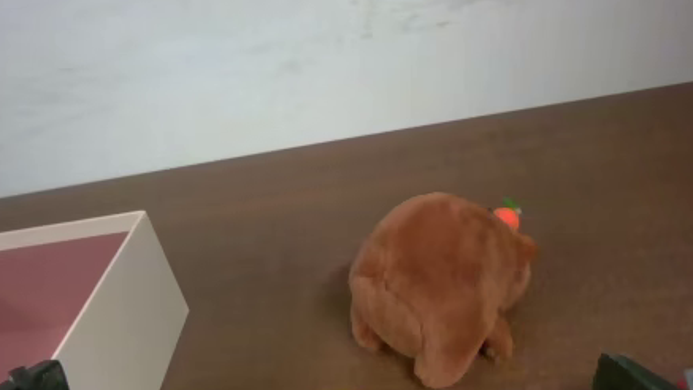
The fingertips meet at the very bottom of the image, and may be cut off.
In a straight line, how far is the brown plush from the fingertips? Answer in a sentence. -> The brown plush sits 193 mm from the gripper's fingertips.
